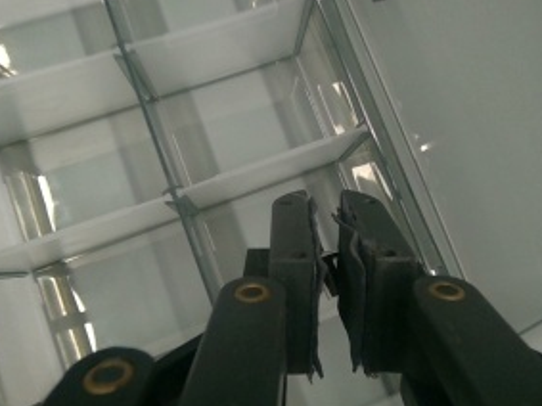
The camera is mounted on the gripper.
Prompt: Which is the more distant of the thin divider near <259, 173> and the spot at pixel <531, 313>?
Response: The farther one is the spot at pixel <531, 313>.

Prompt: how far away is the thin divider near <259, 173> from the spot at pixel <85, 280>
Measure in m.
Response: roughly 0.079 m

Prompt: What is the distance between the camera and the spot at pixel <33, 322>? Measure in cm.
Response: 15.4 cm or so.

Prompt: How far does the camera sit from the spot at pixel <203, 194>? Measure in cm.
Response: Close to 13.3 cm.

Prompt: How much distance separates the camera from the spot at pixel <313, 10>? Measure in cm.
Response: Roughly 14.2 cm.

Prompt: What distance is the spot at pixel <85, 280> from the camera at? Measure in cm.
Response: I'd say 15.7 cm.

